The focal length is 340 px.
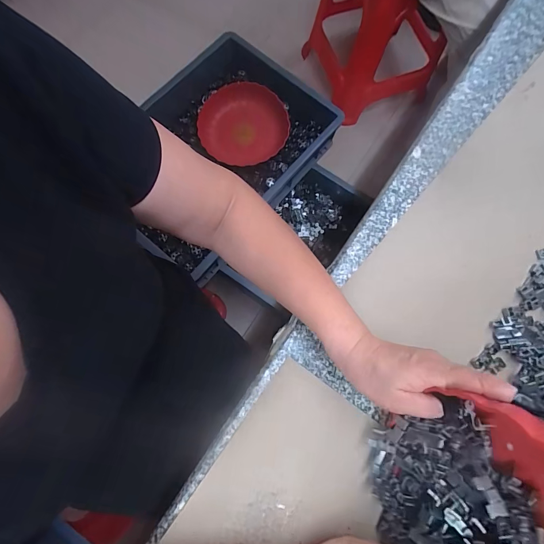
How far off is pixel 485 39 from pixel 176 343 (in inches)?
24.89

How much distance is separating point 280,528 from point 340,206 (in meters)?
0.902

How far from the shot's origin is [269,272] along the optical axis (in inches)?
13.17

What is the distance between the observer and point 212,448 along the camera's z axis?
0.353 m

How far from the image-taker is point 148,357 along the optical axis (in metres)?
0.475

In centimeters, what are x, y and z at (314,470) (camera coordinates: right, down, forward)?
(4.4, 20.8, 35.3)

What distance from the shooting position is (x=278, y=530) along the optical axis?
1.097ft

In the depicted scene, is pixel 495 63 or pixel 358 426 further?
pixel 495 63

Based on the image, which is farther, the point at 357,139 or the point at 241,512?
the point at 357,139

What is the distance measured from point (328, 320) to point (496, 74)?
1.476 ft

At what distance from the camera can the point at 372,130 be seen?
1397 millimetres

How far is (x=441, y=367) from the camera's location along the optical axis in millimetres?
261

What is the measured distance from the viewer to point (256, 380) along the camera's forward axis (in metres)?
0.370

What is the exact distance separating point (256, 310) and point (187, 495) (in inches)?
32.20

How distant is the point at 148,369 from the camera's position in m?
0.474

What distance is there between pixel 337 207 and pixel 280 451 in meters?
0.848

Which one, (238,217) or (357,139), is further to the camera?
(357,139)

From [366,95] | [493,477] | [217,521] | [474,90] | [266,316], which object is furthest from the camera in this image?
[366,95]

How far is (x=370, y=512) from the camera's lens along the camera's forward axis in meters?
0.341

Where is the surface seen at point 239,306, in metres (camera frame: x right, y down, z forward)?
(-0.111, 0.119, 1.152)

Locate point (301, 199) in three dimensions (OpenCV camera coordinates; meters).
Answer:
(0.093, -0.226, 1.052)

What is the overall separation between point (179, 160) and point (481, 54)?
0.472m

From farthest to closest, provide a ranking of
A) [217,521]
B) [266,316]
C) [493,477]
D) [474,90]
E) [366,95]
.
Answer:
[366,95] → [266,316] → [474,90] → [217,521] → [493,477]
